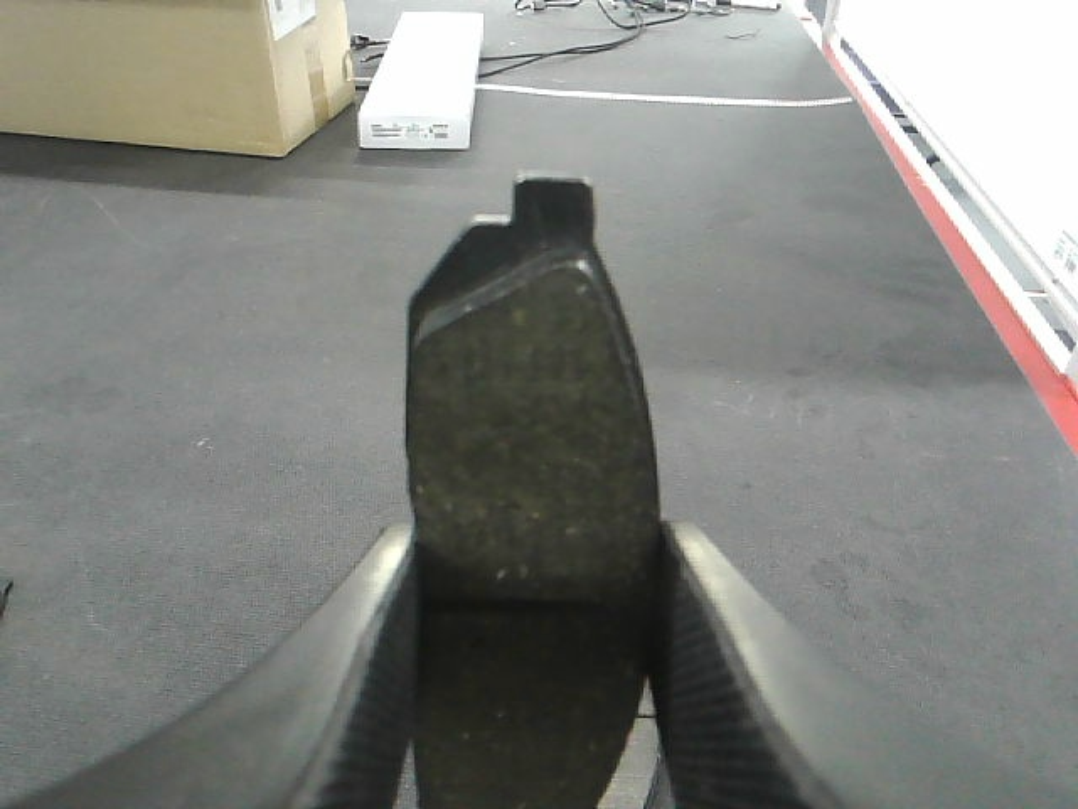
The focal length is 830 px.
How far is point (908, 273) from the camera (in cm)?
81.2
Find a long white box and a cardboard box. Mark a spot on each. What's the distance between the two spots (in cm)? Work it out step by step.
Long white box: pixel (416, 105), depth ≈ 107.0 cm
Cardboard box: pixel (245, 76), depth ≈ 98.0 cm
Gap across the image ≈ 18.7 cm
Depth gap = 107.0 - 98.0 = 9.0 cm
Total distance = √(gap across the image² + depth gap²) = √(18.7² + 9.0²) = 20.8 cm
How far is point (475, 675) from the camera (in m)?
0.126
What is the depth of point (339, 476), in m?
0.558
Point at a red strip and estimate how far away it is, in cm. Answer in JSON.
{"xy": [1050, 383], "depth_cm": 66.3}
